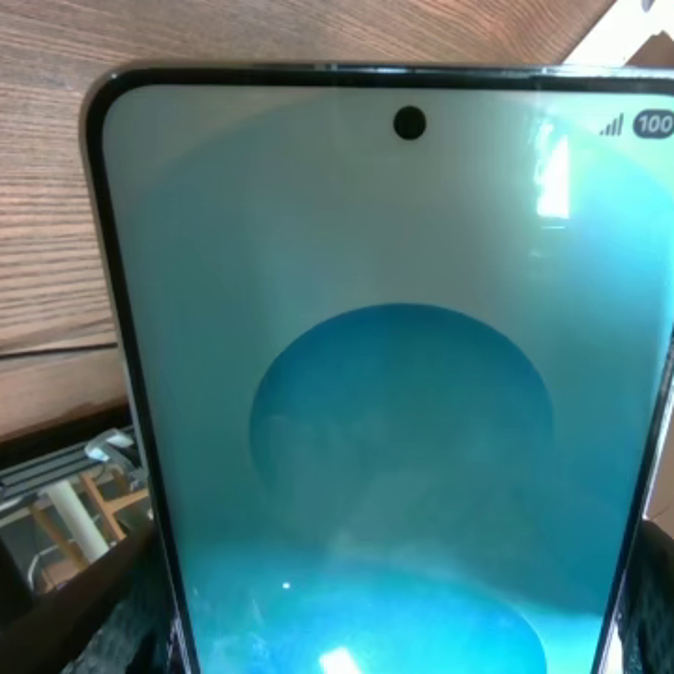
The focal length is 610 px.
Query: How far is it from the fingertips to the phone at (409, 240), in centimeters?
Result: 5.2 centimeters.
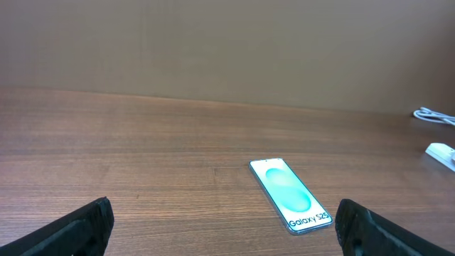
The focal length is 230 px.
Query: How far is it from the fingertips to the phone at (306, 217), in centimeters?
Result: 26.1 centimeters.
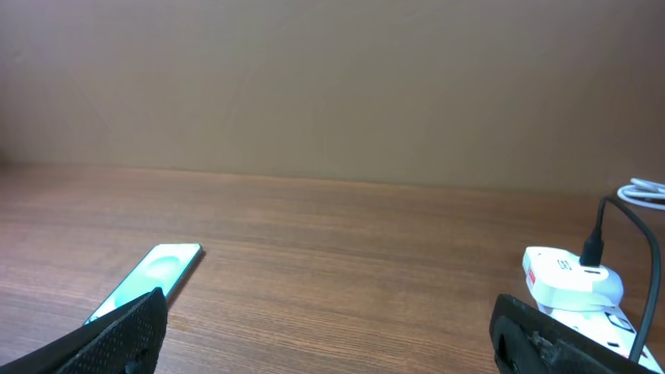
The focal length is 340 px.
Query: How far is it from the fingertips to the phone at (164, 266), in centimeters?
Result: 38.2 centimeters.
